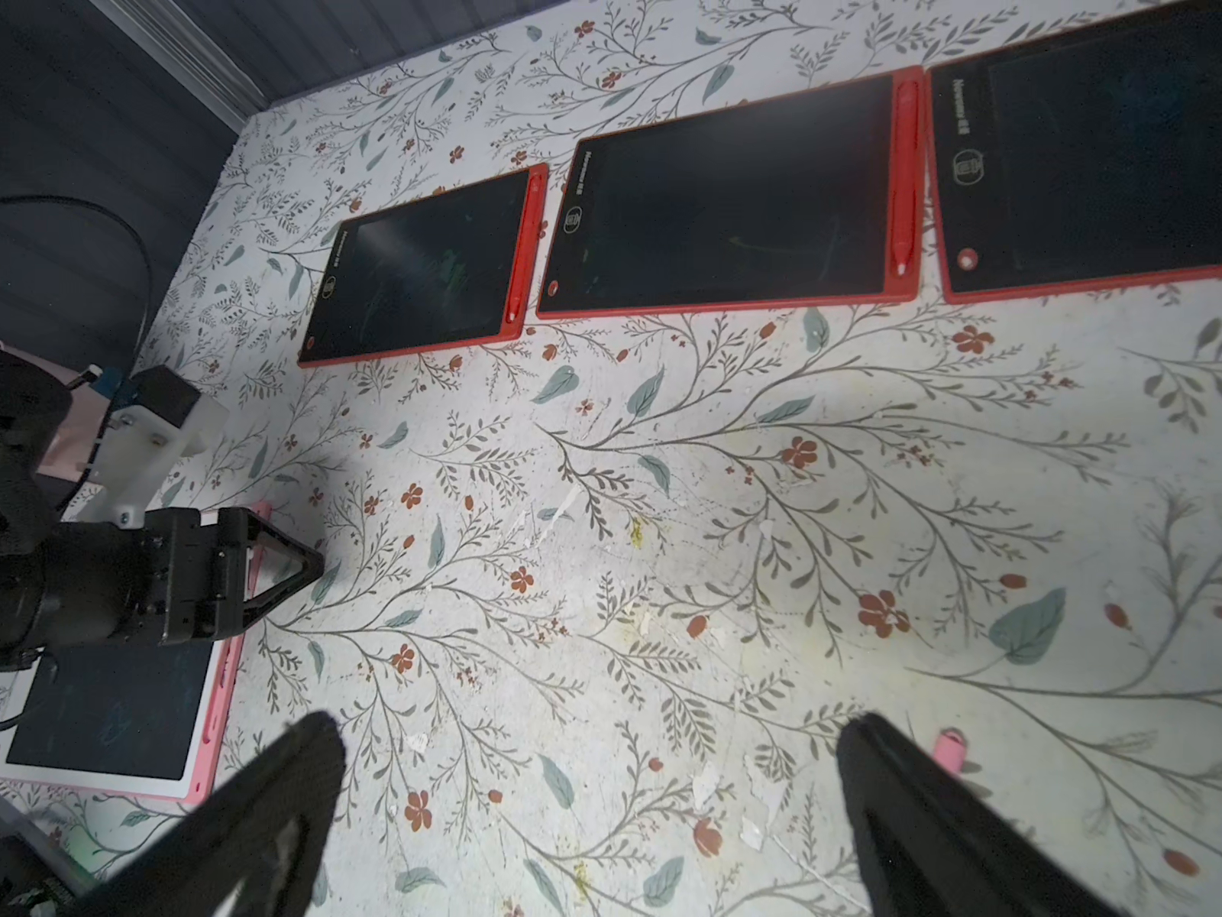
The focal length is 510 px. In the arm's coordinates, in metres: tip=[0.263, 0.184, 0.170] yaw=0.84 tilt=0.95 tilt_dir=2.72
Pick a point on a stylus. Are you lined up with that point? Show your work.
Stylus: at (903, 202)
Spot straight below the gripper: (739, 718)
Error right in the image ~ 0.109 m
Error up in the image ~ 0.227 m
Image right, in the arm's axes = (cos(yaw), sin(yaw)) = (cos(0.84), sin(0.84)) = (0.667, 0.745)
Image up, in the arm's axes = (-sin(yaw), cos(yaw)) = (-0.745, 0.667)
Move = error right * image right + error up * image up = 0.109 * (0.667, 0.745) + 0.227 * (-0.745, 0.667) = (-0.096, 0.233) m
Goal = tip + move = (0.263, 0.184) + (-0.096, 0.233) = (0.167, 0.417) m
Length of the move = sqrt((-0.096)**2 + 0.233**2) = 0.252 m
Lined up (within 0.02 m)? 0.252 >= 0.02, so no
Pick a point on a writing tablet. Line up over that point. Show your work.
Writing tablet: at (430, 269)
Spot straight below the gripper: (739, 718)
Error right in the image ~ -0.205 m
Error up in the image ~ 0.292 m
Image right, in the arm's axes = (cos(yaw), sin(yaw)) = (cos(0.84), sin(0.84)) = (0.667, 0.745)
Image up, in the arm's axes = (-sin(yaw), cos(yaw)) = (-0.745, 0.667)
Move = error right * image right + error up * image up = -0.205 * (0.667, 0.745) + 0.292 * (-0.745, 0.667) = (-0.354, 0.042) m
Goal = tip + move = (0.263, 0.184) + (-0.354, 0.042) = (-0.091, 0.226) m
Length of the move = sqrt((-0.354)**2 + 0.042**2) = 0.356 m
Lined up before the move (within 0.02 m)? 0.356 >= 0.02, so no
